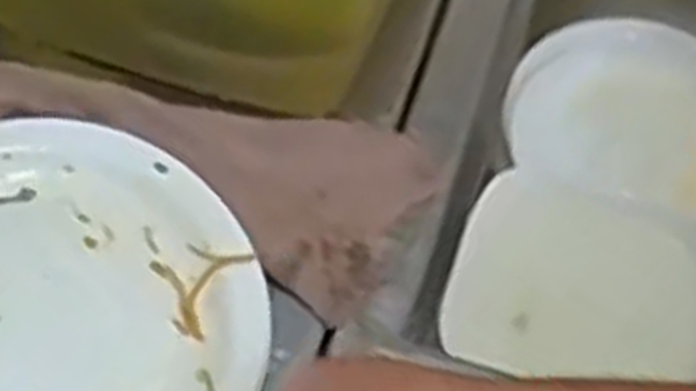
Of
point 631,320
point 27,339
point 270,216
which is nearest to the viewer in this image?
point 27,339

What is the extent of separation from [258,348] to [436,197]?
0.132 m

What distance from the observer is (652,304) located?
0.736m

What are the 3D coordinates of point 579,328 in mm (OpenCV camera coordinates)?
(132, 77, 731)

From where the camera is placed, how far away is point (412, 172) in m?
0.675

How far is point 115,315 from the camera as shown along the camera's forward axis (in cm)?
60.9

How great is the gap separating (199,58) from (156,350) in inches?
6.35

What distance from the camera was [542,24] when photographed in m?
1.062

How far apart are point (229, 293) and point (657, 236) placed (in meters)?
0.277

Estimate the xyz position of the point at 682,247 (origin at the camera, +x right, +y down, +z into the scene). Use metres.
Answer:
(0.194, 0.031, 0.753)

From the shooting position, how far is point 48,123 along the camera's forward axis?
2.102 feet

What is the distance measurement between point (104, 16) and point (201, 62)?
0.189 feet

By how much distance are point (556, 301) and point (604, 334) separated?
3.3cm

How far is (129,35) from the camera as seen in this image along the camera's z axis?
2.145 feet

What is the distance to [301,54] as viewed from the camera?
0.645 meters

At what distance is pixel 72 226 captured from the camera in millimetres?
625

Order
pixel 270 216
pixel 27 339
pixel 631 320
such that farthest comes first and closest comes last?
pixel 631 320 > pixel 270 216 > pixel 27 339

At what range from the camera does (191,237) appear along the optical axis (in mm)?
626

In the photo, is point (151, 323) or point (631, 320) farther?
point (631, 320)

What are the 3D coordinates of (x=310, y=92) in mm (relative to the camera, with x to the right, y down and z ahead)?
(-21, -55, 673)

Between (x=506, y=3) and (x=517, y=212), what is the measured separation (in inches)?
5.39

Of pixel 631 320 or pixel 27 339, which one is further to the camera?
pixel 631 320
